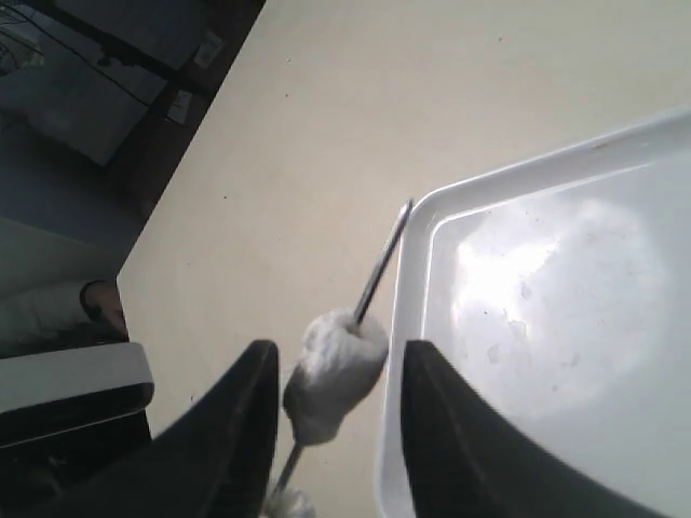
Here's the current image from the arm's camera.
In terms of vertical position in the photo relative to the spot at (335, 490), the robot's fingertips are further up.
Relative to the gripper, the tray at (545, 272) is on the right.
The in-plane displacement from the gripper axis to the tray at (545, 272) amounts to 100 millimetres right and 35 millimetres down.
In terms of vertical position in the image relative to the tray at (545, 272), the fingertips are further down.
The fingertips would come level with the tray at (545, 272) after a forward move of 136 millimetres.
